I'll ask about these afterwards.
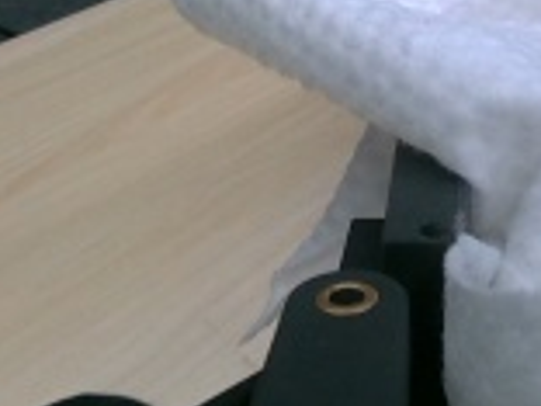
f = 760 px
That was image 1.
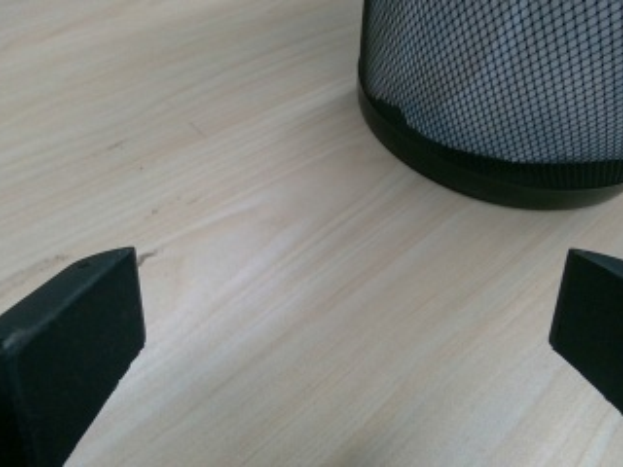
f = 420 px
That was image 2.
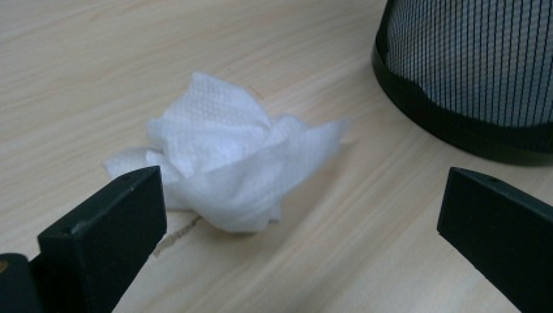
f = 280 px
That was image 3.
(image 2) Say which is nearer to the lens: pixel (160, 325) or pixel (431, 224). pixel (160, 325)
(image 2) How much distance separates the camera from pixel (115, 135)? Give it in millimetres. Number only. 249
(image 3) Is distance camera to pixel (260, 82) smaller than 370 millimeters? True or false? True
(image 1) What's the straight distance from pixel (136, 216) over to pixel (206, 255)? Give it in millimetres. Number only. 42
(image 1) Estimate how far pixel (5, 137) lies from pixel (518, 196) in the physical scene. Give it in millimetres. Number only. 382
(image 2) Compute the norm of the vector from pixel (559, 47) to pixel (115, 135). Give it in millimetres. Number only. 232
